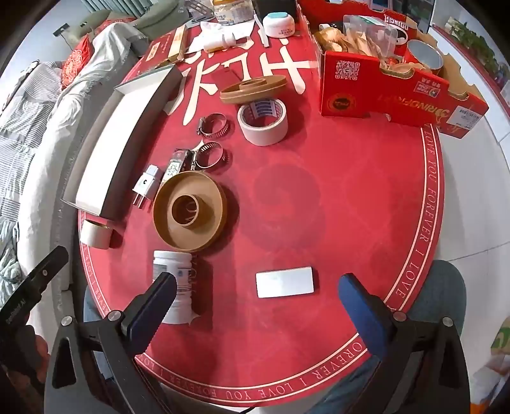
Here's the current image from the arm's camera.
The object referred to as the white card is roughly fifty millimetres long.
